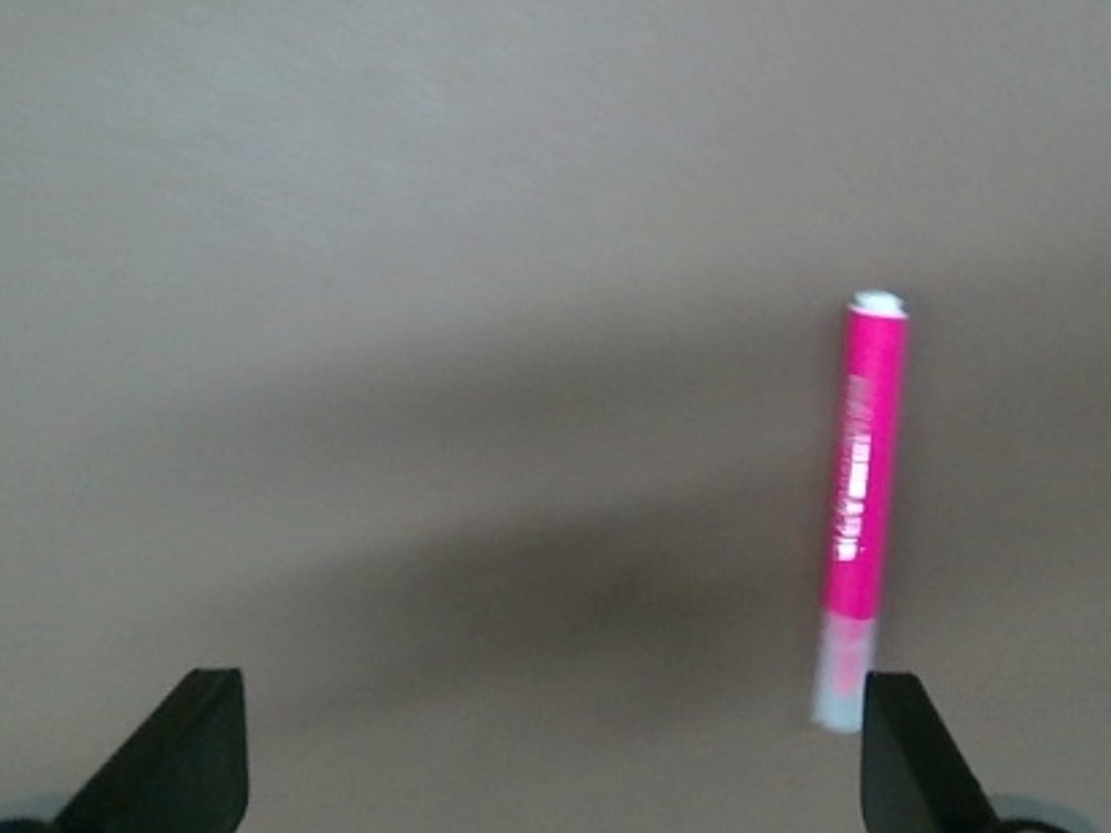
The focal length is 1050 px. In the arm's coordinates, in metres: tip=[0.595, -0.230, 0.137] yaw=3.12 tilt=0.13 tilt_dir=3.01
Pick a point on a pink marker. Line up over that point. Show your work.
Pink marker: pixel (875, 349)
Going straight down, the gripper lands at: (527, 467)
Offset right in the image ≈ 0.100 m
Offset up in the image ≈ 0.032 m
Image right, in the arm's axes = (cos(yaw), sin(yaw)) = (cos(3.12), sin(3.12)) = (-1.000, 0.022)
Image up, in the arm's axes = (-sin(yaw), cos(yaw)) = (-0.022, -1.000)
Move = offset right × image right + offset up × image up = 0.100 × (-1.000, 0.022) + 0.032 × (-0.022, -1.000) = (-0.101, -0.030) m
New position = tip + move = (0.595, -0.230) + (-0.101, -0.030) = (0.494, -0.260) m
Distance to move = √((-0.101)² + (-0.030)²) = 0.105 m
Lined up already (within 0.02 m)? 0.105 ≥ 0.02, so no
